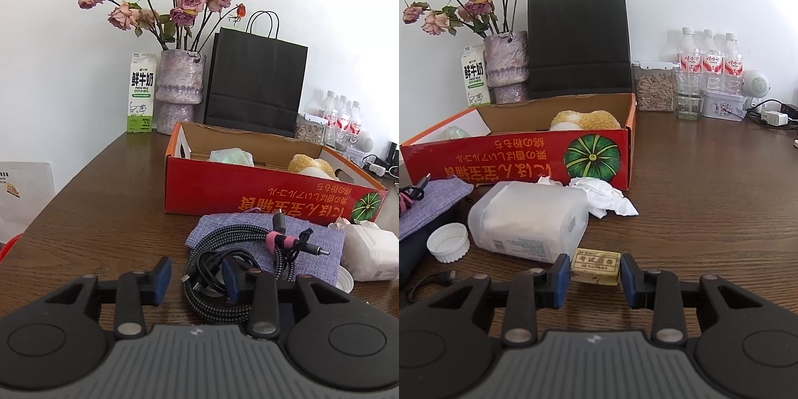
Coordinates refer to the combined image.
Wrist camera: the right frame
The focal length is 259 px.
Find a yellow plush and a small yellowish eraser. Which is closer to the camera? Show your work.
Yellow plush: pixel (584, 121), depth ≈ 35.5 cm
Small yellowish eraser: pixel (596, 265), depth ≈ 14.3 cm
Compare the depths: 14.3 < 35.5
Answer: small yellowish eraser
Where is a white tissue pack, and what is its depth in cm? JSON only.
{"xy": [529, 222], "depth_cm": 18.0}
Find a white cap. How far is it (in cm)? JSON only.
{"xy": [448, 243], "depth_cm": 20.0}
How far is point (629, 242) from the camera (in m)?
0.212
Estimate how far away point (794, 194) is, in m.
0.255
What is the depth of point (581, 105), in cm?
45.3
